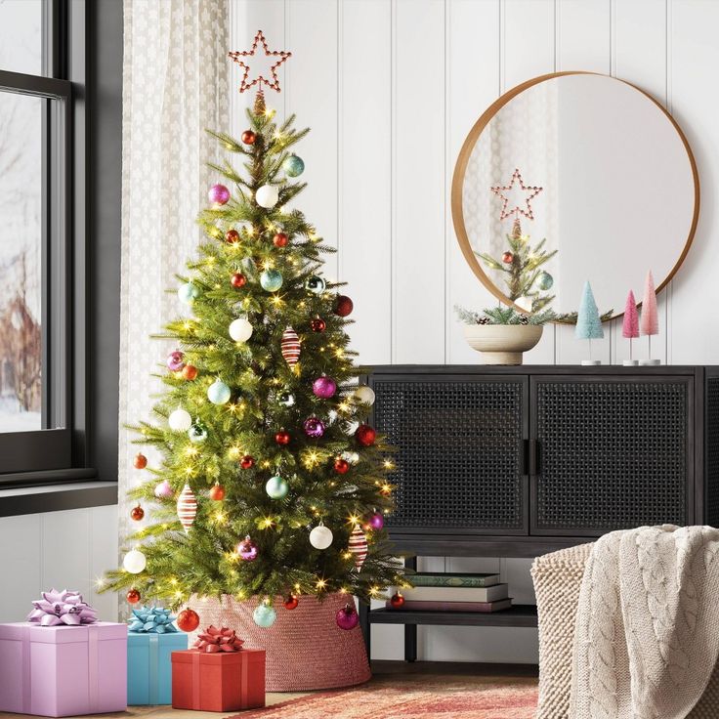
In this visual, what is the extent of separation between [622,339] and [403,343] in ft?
2.51

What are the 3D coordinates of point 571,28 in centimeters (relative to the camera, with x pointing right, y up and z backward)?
(67, 105, -688)

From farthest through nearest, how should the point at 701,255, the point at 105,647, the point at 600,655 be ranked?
1. the point at 701,255
2. the point at 105,647
3. the point at 600,655

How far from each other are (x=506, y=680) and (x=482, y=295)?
1.30 meters

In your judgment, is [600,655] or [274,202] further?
[274,202]

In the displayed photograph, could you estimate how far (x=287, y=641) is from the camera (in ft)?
19.3

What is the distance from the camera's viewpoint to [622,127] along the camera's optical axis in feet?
22.1

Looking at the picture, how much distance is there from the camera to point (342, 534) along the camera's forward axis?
19.4 ft

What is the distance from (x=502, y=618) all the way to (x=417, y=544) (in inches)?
12.9

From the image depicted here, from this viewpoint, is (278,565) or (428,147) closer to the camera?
(278,565)

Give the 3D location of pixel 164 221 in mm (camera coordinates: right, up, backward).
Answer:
(-601, 426, -6683)

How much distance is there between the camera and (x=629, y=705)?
3905 mm

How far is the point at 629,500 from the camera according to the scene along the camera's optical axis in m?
6.06

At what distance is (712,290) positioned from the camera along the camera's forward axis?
6.62 meters

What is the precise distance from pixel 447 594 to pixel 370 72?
1.86 metres

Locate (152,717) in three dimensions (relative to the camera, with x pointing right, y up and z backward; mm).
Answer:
(-518, -898, -5433)

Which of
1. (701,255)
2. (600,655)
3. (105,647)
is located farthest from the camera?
(701,255)

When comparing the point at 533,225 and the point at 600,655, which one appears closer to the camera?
the point at 600,655

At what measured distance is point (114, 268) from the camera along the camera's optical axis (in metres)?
7.02

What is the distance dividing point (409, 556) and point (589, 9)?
1.86 meters

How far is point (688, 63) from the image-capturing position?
22.0 feet

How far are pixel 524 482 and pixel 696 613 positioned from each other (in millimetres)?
2352

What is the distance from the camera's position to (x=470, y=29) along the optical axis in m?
7.08
